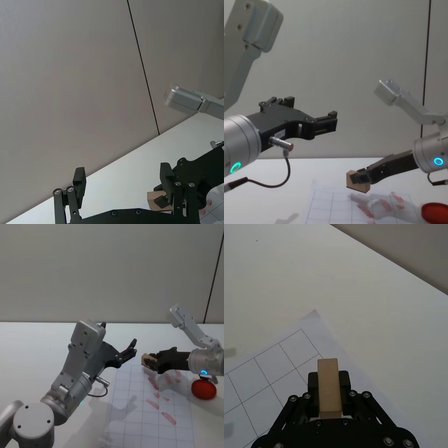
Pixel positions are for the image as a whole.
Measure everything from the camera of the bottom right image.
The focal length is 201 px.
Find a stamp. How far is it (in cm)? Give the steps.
Pixel: (328, 387)
Endpoints: (318, 388), (339, 387)
Apparent span = sqrt((339 - 318)^2 + (388 - 387)^2) = 21 px
Physical span: about 1.7 cm
Distance from the camera = focal length * physical span / apparent span = 201 * 1.7 / 21 = 16.3 cm
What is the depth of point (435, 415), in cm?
19.9
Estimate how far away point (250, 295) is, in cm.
28.9
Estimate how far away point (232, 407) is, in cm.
20.5
